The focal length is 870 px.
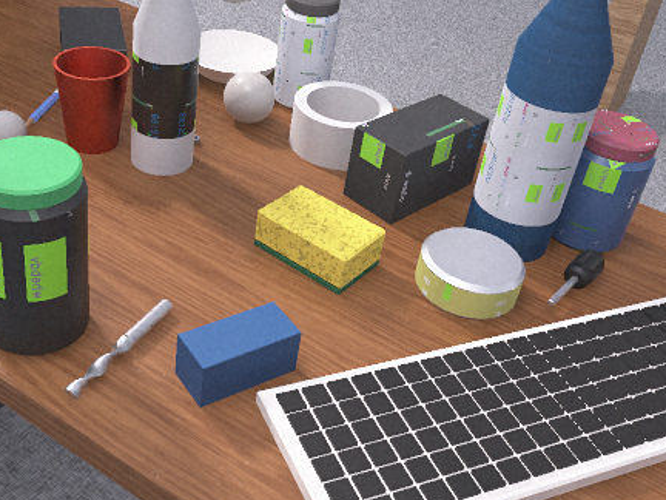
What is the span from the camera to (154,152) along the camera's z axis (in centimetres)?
79.2

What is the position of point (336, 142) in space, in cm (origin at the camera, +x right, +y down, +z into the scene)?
(0.3, -10.4, 84.3)

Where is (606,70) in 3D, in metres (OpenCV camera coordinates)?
(0.210, -0.139, 0.681)

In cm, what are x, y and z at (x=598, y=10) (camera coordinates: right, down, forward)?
(19.9, -18.1, 66.1)

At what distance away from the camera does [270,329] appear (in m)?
0.607

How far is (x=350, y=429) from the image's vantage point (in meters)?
0.575

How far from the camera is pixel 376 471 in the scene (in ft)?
1.822

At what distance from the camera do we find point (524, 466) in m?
0.578

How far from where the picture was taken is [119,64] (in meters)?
0.812

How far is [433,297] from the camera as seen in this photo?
2.322 ft

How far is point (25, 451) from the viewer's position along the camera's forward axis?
1.536 metres

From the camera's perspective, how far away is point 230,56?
1.020m
